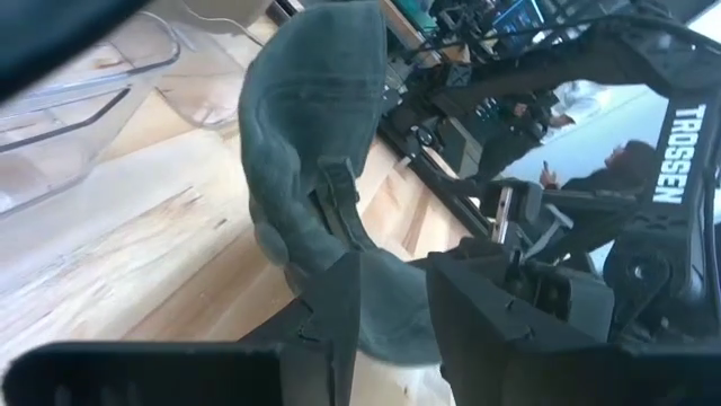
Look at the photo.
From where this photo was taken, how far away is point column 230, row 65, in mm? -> Point column 230, row 65 sits about 436 millimetres away.
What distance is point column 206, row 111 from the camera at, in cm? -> Roughly 35.8 centimetres.
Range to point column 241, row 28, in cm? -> It's about 42.6 centimetres away.
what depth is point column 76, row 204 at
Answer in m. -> Approximately 0.221 metres.
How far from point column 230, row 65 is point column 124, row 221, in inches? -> approx 10.6 inches
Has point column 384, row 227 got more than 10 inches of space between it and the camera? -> yes
